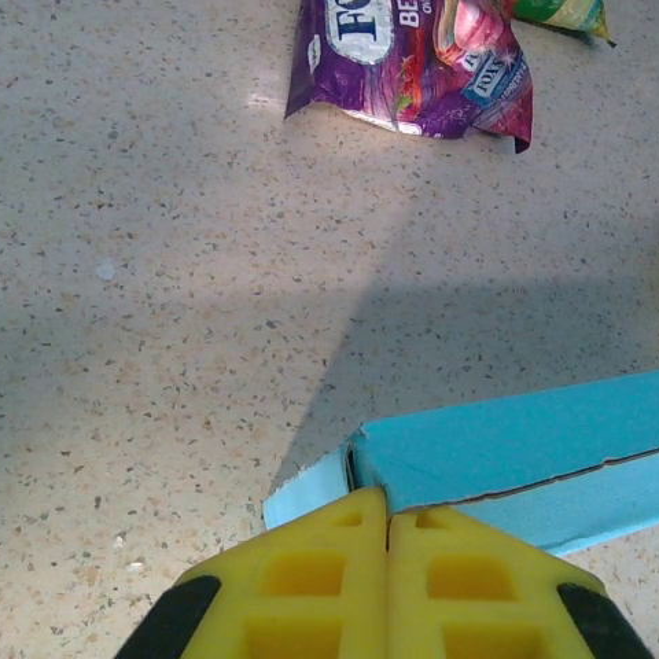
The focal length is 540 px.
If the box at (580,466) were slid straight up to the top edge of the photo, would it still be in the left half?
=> no
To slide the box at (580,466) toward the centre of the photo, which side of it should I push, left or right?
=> right
